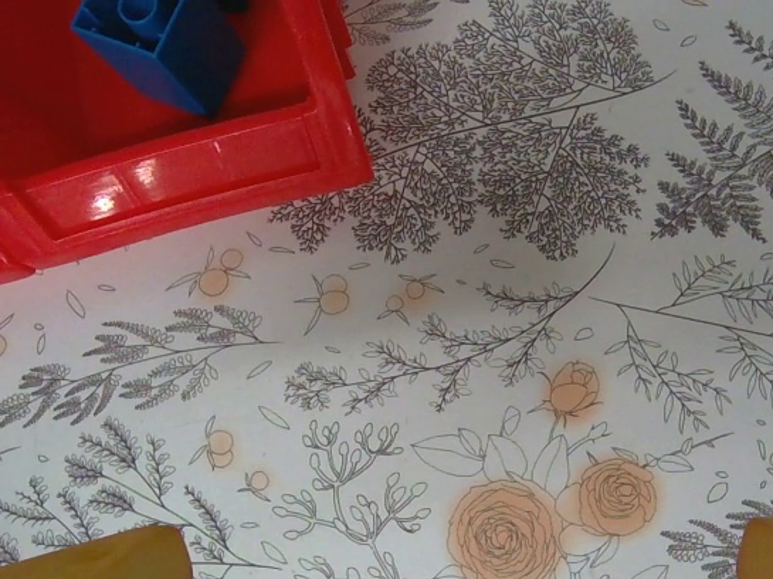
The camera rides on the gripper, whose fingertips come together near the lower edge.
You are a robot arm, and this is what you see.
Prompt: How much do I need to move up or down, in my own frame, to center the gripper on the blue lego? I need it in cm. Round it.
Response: up 8 centimeters

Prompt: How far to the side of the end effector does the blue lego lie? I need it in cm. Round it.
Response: left 9 centimeters

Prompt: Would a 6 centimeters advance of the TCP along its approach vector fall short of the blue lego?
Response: yes

